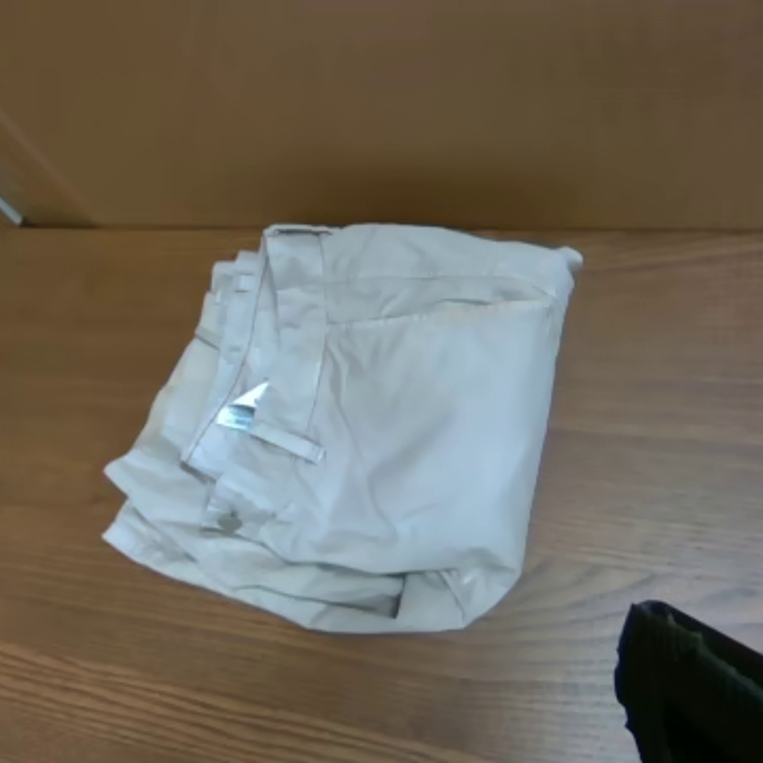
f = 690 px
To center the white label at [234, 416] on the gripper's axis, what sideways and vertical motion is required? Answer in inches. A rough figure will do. left: 2 inches, then down: 6 inches
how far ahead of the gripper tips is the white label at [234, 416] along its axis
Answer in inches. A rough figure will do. approx. 14 inches
